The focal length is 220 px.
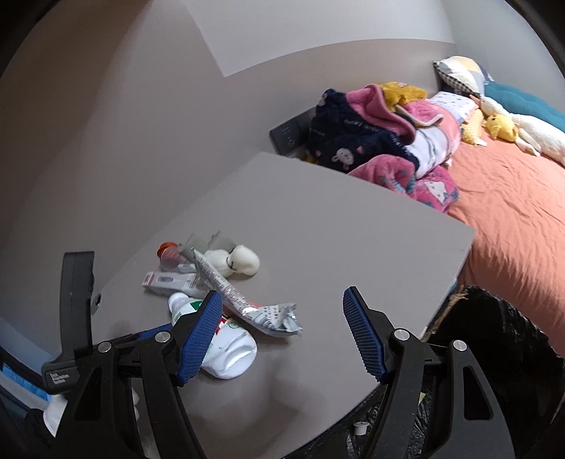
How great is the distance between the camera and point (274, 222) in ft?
1.045

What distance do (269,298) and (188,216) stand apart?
0.303m

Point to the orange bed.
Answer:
(512,212)

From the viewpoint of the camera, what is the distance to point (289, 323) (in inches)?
6.67

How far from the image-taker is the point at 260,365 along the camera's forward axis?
18.6 centimetres

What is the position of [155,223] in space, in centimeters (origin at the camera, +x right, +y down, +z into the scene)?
(-30.1, -3.4, 44.5)

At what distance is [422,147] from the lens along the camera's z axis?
0.456m

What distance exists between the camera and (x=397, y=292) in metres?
0.185

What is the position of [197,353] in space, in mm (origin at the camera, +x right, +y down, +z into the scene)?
(-38, 51, 79)

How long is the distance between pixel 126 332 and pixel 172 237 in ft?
0.716

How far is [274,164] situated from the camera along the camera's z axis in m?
0.448

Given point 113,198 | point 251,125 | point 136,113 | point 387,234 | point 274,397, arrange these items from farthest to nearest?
point 251,125
point 113,198
point 136,113
point 387,234
point 274,397

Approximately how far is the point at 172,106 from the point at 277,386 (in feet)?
1.657

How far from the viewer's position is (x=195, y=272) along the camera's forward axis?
263 millimetres

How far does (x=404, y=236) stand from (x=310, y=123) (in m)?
0.466

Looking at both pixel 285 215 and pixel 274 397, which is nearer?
pixel 274 397

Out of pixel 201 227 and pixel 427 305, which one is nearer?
pixel 427 305

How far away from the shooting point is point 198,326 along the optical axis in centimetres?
8.5
